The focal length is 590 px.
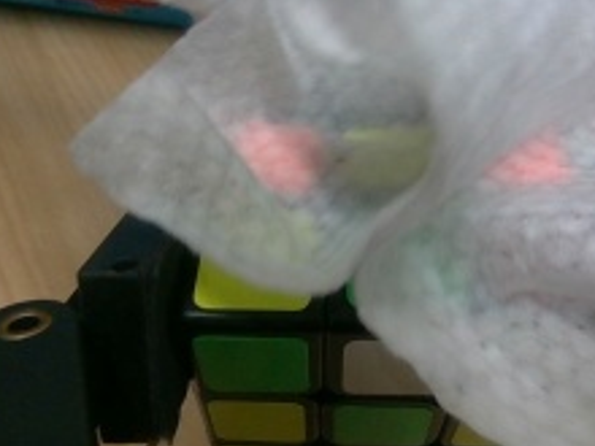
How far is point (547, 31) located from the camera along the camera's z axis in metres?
0.07

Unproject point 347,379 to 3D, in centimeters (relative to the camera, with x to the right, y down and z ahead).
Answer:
(0.7, 2.3, 8.7)

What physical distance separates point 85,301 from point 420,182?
0.04 meters

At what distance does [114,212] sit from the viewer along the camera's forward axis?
0.710ft

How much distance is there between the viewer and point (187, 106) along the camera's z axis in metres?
0.08

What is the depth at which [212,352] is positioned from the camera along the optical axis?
84 millimetres

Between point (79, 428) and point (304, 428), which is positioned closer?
point (79, 428)

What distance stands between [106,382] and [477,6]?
0.07m

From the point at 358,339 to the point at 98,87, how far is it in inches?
7.93

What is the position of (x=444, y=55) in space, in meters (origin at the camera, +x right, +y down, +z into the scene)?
(0.017, -0.020, 0.067)

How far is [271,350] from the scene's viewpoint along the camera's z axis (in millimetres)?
83

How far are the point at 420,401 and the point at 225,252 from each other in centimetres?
3.8

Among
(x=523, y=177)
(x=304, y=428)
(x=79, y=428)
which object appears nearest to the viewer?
(x=79, y=428)

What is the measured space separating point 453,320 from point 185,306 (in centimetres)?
3.6

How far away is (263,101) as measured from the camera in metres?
0.08

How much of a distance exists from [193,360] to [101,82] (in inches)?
7.54

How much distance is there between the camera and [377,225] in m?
0.07

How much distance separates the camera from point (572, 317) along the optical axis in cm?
7.2

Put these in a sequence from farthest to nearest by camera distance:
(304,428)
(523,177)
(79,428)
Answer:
(304,428), (523,177), (79,428)

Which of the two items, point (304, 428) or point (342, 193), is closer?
point (342, 193)

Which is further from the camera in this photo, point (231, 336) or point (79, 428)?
point (231, 336)

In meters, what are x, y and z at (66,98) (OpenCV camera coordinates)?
(-0.093, -0.050, 0.236)

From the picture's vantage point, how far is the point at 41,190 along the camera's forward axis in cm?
21.1
